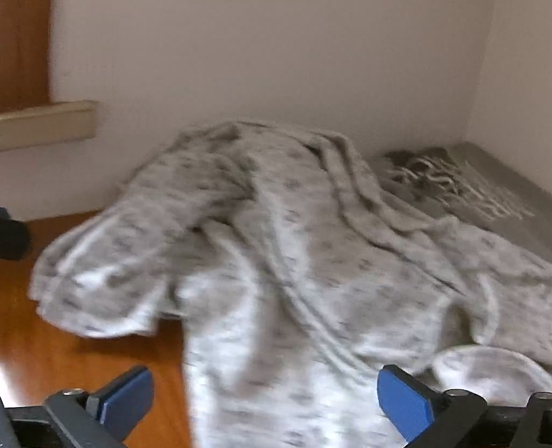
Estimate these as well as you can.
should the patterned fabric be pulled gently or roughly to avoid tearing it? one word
gently

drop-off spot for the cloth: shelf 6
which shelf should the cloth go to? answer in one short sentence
the cloth should go to shelf 6.

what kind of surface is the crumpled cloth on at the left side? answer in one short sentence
the cloth is on a shiny brown surface.

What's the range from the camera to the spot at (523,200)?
454 millimetres

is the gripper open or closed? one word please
open

